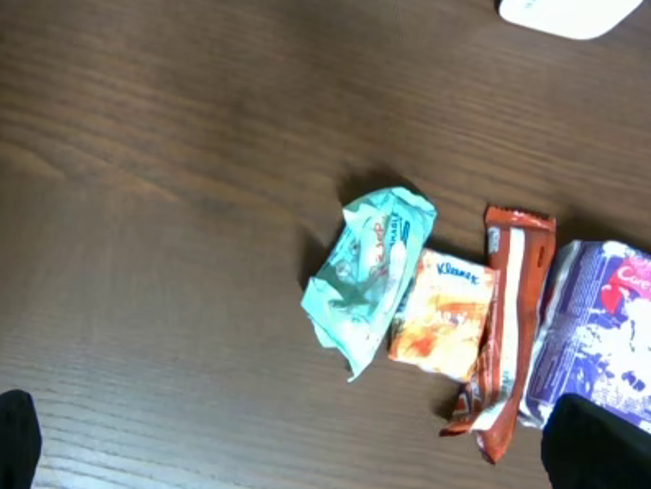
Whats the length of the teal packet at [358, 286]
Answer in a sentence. Measured end to end, the teal packet at [358, 286] is approximately 10.9 cm.
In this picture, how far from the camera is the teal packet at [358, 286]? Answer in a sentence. Along the camera's viewing axis, the teal packet at [358, 286] is 31.6 cm out.
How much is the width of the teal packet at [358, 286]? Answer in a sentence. Edge to edge, the teal packet at [358, 286] spans 5.0 cm.
